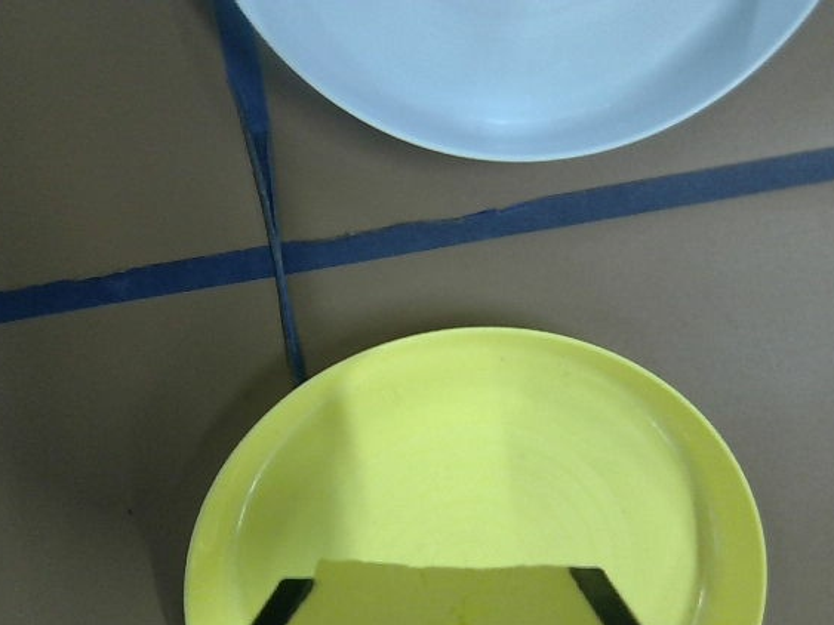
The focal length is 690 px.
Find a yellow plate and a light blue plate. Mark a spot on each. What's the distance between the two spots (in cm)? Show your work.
Yellow plate: at (473, 448), depth ≈ 23.2 cm
Light blue plate: at (495, 80), depth ≈ 20.5 cm
Offset across the image ≈ 11.4 cm
Depth offset = 23.2 - 20.5 = 2.7 cm
Total distance = √(offset across the image² + depth offset²) = √(11.4² + 2.7²) = 11.7 cm
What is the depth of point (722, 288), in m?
0.224
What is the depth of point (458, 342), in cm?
22.0
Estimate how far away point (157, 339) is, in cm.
22.6
